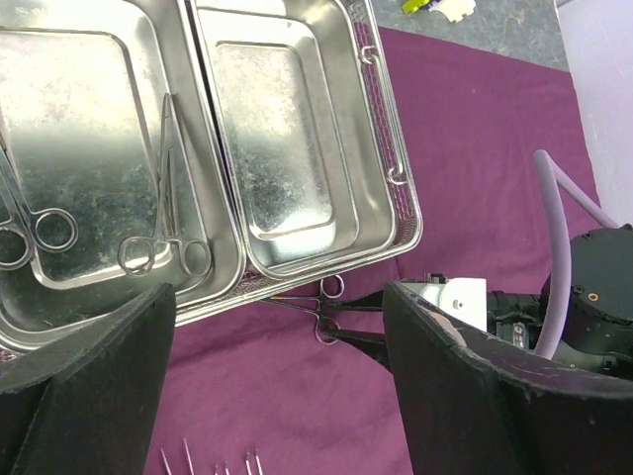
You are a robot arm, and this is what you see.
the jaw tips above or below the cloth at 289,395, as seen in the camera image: Above.
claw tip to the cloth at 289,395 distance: 24.4 centimeters.
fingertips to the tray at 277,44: 31.7 centimeters.
